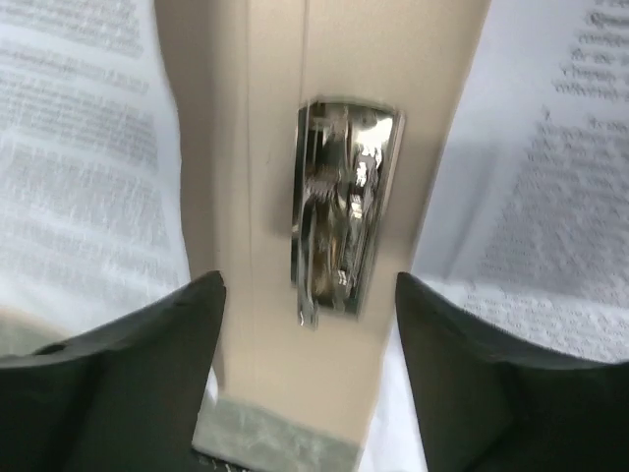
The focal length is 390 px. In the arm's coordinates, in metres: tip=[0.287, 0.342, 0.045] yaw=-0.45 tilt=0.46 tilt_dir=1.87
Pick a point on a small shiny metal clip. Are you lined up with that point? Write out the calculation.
Small shiny metal clip: pixel (348, 140)
Where the gripper would land: (325, 254)
Offset right in the image ≈ 0.008 m
Offset up in the image ≈ 0.050 m
Image right, in the arm's axes = (cos(yaw), sin(yaw)) = (cos(-0.45), sin(-0.45)) = (0.900, -0.435)
Image up, in the arm's axes = (-sin(yaw), cos(yaw)) = (0.435, 0.900)
Move = offset right × image right + offset up × image up = 0.008 × (0.900, -0.435) + 0.050 × (0.435, 0.900) = (0.029, 0.042) m
Target = tip + move = (0.287, 0.342) + (0.029, 0.042) = (0.316, 0.384) m
Length of the move = √(0.029² + 0.042²) = 0.051 m
Lined up (within 0.02 m)? 0.051 ≥ 0.02, so no
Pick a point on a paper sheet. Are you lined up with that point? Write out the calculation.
Paper sheet: pixel (92, 250)
Where the gripper would land: (325, 254)
Offset right in the image ≈ -0.135 m
Offset up in the image ≈ -0.023 m
Image right, in the arm's axes = (cos(yaw), sin(yaw)) = (cos(-0.45), sin(-0.45)) = (0.900, -0.435)
Image up, in the arm's axes = (-sin(yaw), cos(yaw)) = (0.435, 0.900)
Move = offset right × image right + offset up × image up = -0.135 × (0.900, -0.435) + (-0.023) × (0.435, 0.900) = (-0.132, 0.038) m
Target = tip + move = (0.287, 0.342) + (-0.132, 0.038) = (0.155, 0.380) m
Length of the move = √((-0.132)² + 0.038²) = 0.137 m
Lined up (within 0.02 m)? 0.137 ≥ 0.02, so no
